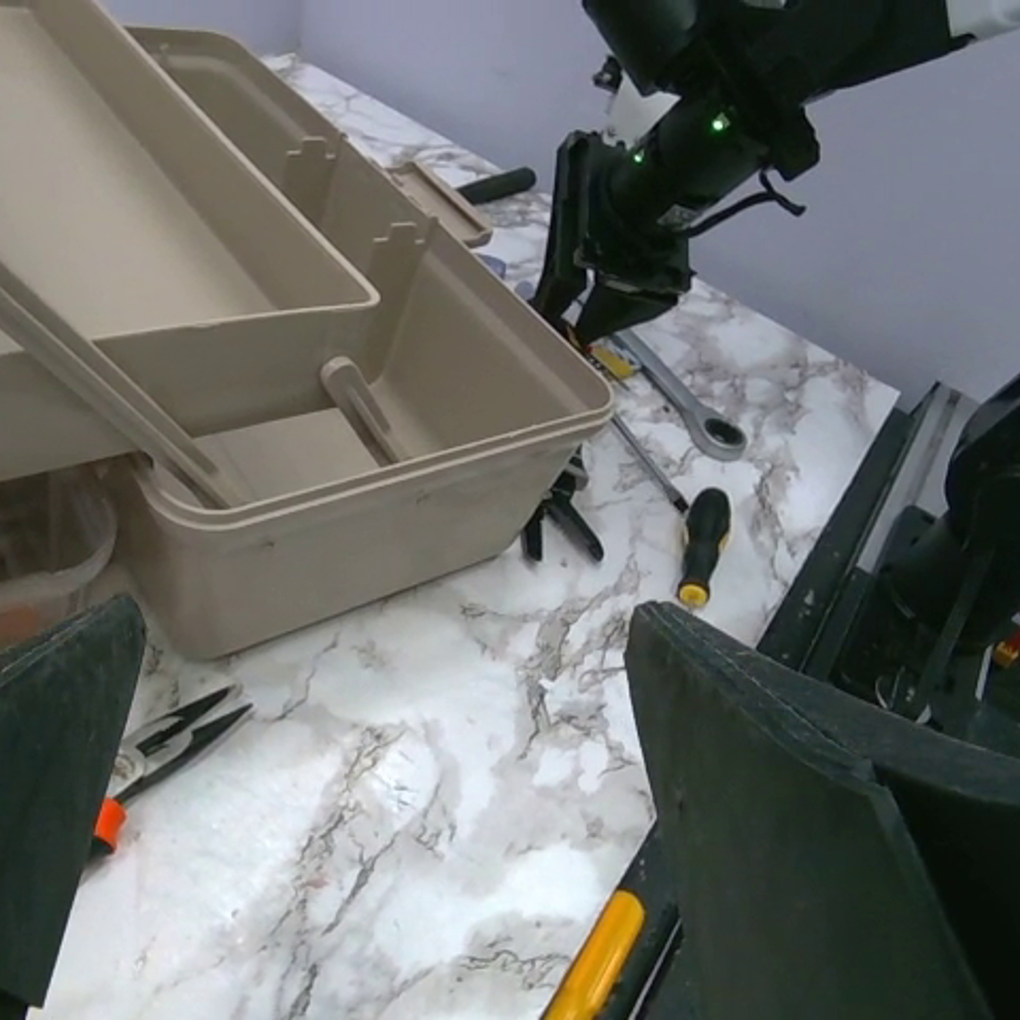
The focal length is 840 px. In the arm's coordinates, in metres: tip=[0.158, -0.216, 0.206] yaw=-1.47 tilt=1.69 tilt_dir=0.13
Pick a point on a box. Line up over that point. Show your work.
Box: pixel (353, 540)
Spot straight below the gripper: (273, 982)
Offset right in the picture ≈ 0.006 m
Offset up in the picture ≈ 0.137 m
Picture right, in the arm's axes = (cos(yaw), sin(yaw)) = (cos(-1.47), sin(-1.47)) = (0.101, -0.995)
Picture up, in the arm's axes = (-sin(yaw), cos(yaw)) = (0.995, 0.101)
Move = offset right · picture right + offset up · picture up = 0.006 · (0.101, -0.995) + 0.137 · (0.995, 0.101) = (0.137, 0.008) m
Goal = tip + move = (0.158, -0.216) + (0.137, 0.008) = (0.295, -0.208) m
Length of the move = √(0.137² + 0.008²) = 0.137 m
Lined up already (within 0.02 m)? 0.137 ≥ 0.02, so no
